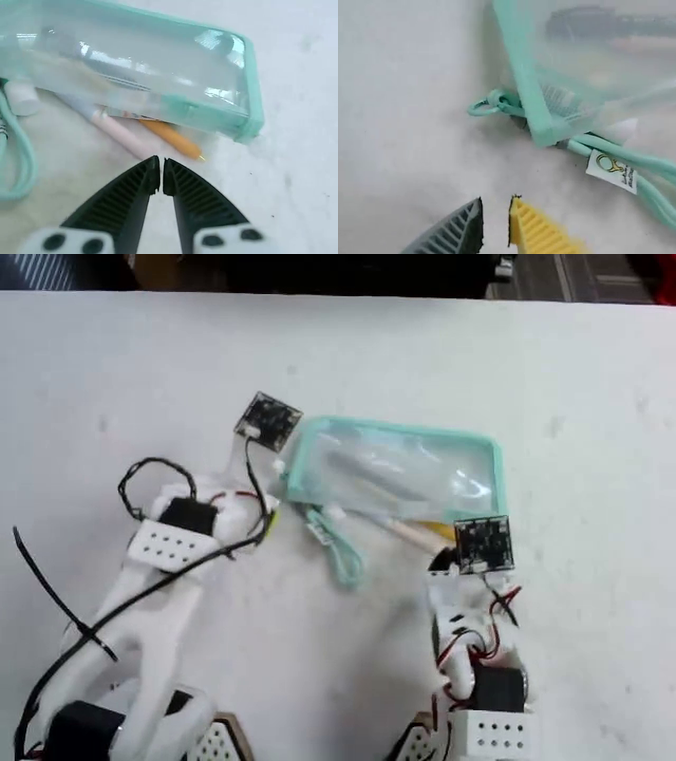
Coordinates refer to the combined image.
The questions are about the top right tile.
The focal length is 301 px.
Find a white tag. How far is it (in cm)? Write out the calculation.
Location: (611, 172)
Edge pixels: (588, 160), (636, 180)
Apparent span = sqrt((636 - 588)^2 + (180 - 160)^2) = 52 px
Physical span: about 3.1 cm
Depth = focal length * physical span / apparent span = 301 * 3.1 / 52 = 17.9 cm
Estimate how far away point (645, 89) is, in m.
0.19
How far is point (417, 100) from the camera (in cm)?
20.8
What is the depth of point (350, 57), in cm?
21.7
